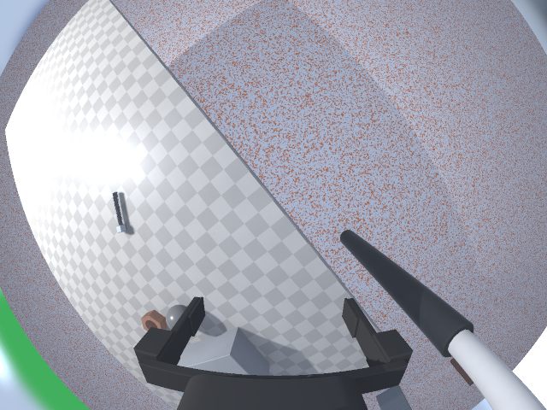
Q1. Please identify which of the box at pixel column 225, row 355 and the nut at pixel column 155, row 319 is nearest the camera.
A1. box

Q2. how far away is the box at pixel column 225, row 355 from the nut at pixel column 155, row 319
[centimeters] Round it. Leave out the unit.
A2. 14

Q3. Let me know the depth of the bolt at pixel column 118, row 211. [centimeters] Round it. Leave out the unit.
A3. 29

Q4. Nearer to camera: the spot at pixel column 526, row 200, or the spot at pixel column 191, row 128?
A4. spot at pixel column 191, row 128

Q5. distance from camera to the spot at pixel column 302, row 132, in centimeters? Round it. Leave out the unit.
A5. 114

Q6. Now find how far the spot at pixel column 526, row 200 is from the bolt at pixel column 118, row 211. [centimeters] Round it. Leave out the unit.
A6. 267

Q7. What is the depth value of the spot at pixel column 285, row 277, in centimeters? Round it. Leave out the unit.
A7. 30

